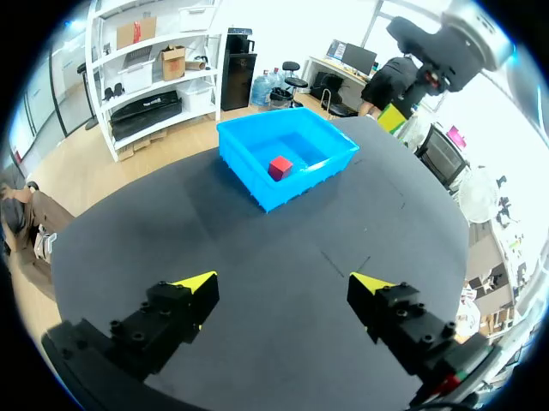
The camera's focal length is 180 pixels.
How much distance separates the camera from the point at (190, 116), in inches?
53.2

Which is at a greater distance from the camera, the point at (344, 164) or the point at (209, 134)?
point at (209, 134)

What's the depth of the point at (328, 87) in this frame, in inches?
90.0

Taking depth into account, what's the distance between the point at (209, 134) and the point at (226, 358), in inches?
64.8

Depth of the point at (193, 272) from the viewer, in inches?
8.1

